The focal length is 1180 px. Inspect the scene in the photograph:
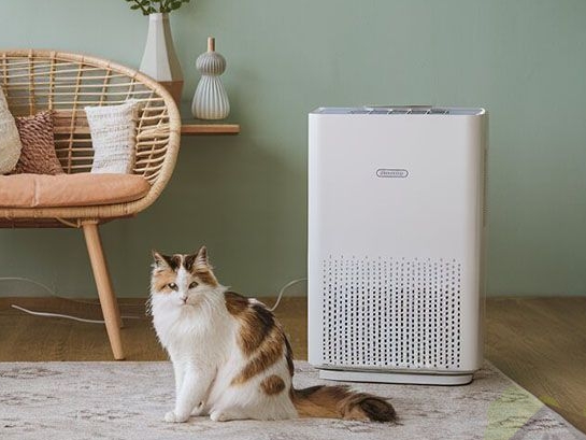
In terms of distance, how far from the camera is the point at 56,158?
352 centimetres

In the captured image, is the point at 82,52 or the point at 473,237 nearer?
the point at 473,237

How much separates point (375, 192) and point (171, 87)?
1.15 metres

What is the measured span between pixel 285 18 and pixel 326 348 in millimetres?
1448

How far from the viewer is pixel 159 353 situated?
3.13 metres

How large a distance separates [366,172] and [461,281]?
1.10 feet

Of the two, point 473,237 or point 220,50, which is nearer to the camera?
point 473,237

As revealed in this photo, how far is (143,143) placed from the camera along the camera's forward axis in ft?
11.4

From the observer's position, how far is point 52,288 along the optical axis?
388 centimetres

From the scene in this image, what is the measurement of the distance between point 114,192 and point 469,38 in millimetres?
1473

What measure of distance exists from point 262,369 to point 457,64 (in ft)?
6.11

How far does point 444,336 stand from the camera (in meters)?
2.74

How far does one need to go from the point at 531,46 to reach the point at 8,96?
1718mm

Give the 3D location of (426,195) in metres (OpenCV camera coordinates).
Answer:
(0.31, -0.06, 2.72)

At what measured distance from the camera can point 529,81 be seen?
395 cm

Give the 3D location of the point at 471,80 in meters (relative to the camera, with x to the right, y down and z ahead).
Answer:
(0.59, -0.46, 3.93)

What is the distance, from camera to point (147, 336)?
11.0ft

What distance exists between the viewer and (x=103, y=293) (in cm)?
306

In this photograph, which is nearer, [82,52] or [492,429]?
[492,429]

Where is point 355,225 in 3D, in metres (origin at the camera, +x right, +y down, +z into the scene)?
(0.15, 0.01, 2.75)

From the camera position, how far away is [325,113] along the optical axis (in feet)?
9.06
